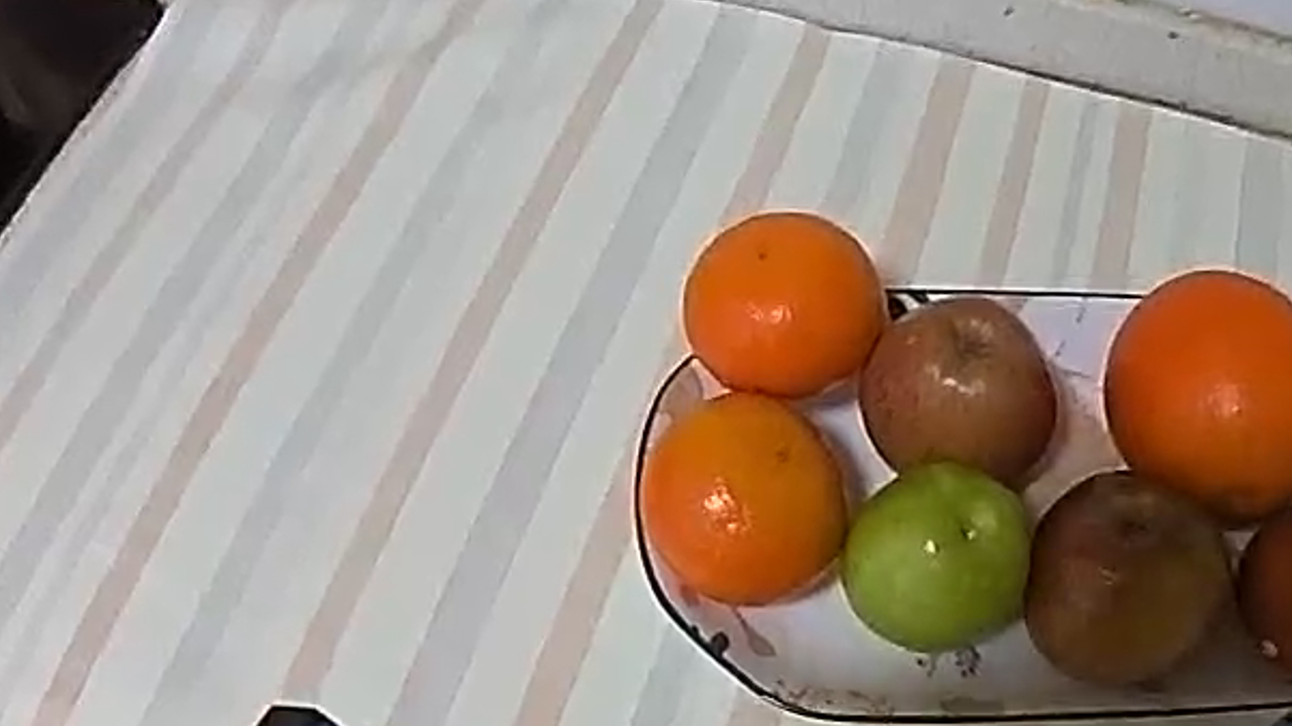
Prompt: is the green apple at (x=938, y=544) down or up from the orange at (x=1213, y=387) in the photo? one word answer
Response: Down.

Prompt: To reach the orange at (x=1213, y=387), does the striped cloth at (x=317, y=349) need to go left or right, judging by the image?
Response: Right.

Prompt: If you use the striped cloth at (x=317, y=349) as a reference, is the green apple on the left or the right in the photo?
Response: Right.

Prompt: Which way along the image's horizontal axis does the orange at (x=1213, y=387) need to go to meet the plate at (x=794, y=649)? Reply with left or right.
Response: Left.

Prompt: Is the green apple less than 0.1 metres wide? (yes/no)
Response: Yes.

